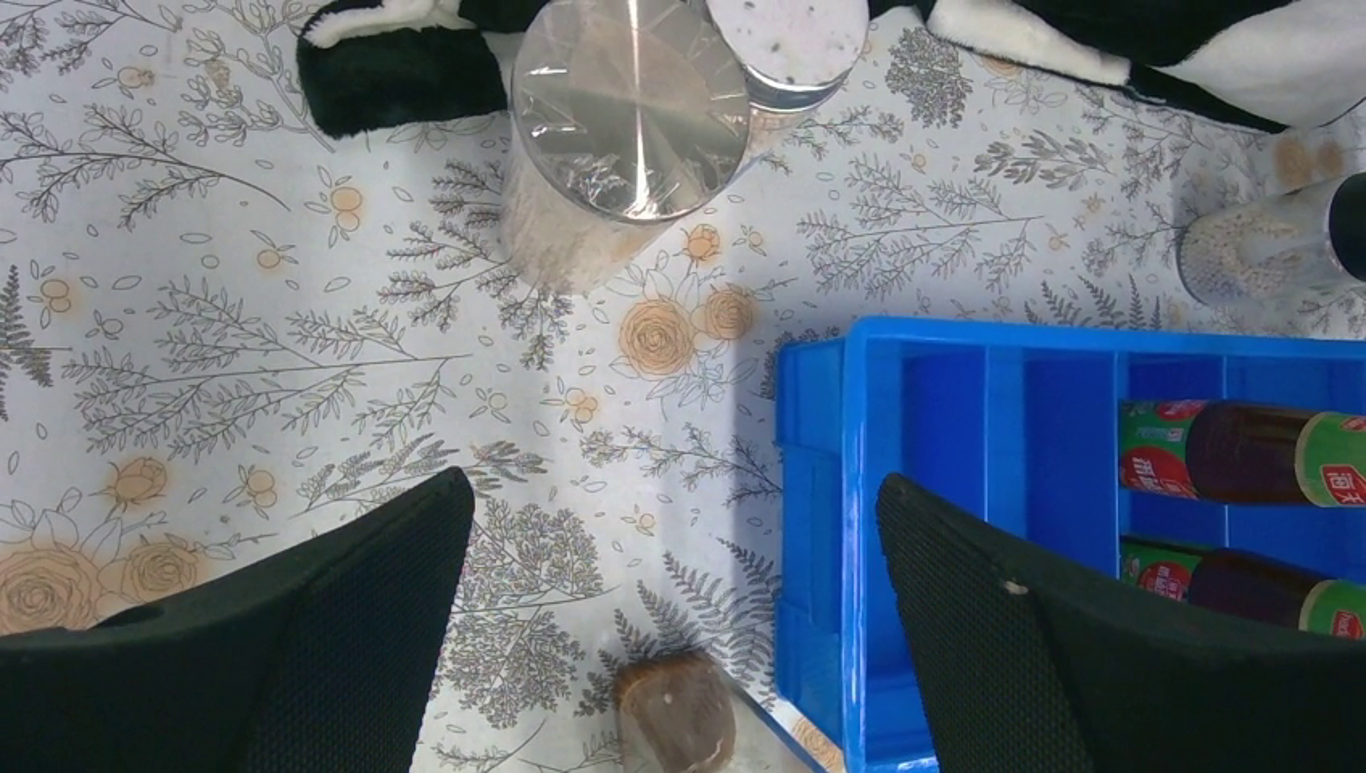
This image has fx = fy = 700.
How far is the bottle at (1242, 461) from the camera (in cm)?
32.9
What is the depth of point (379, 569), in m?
0.103
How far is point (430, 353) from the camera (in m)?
0.320
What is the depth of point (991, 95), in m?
0.419
